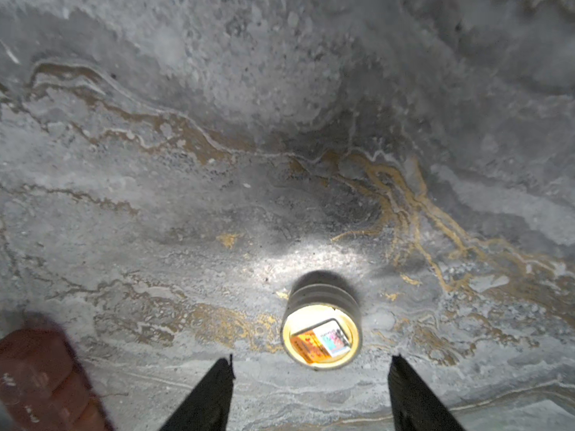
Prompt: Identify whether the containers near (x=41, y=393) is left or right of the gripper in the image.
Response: left

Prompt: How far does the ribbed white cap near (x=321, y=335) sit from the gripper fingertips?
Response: about 2.8 centimetres

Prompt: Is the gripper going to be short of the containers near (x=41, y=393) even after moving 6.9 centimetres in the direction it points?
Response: no

